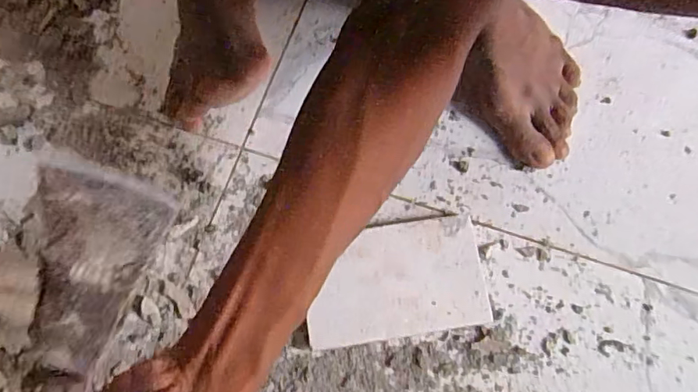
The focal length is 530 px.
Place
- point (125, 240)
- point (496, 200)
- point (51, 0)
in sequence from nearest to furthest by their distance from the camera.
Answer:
1. point (125, 240)
2. point (496, 200)
3. point (51, 0)

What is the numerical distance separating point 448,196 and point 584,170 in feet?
0.399

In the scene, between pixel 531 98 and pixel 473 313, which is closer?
pixel 473 313

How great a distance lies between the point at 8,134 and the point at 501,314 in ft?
1.461

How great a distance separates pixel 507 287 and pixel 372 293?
112 millimetres

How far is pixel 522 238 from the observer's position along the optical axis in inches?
17.48

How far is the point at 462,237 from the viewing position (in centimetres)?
43.3

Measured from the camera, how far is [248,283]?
0.291 m

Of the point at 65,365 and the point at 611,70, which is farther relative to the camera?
the point at 611,70

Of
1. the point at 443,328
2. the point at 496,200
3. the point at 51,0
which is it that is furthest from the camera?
the point at 51,0

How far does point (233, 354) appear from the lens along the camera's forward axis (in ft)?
0.919

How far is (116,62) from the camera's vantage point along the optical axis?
495mm

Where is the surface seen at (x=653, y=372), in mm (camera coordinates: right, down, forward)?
(236, 137, 409)

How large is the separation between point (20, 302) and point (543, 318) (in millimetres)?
360

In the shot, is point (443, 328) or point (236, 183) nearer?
point (443, 328)

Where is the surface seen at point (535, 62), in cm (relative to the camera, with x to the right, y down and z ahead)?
(16.7, -11.9, 47.0)

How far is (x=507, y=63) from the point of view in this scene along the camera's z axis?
1.537 ft

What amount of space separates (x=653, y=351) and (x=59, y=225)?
42.5 centimetres

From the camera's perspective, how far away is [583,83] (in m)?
0.490

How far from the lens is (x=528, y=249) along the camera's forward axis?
44.1 cm

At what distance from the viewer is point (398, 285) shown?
16.43 inches

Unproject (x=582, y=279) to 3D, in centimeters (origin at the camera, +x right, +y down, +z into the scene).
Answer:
(19.1, 6.9, 43.2)

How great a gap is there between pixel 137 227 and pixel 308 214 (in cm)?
8.8
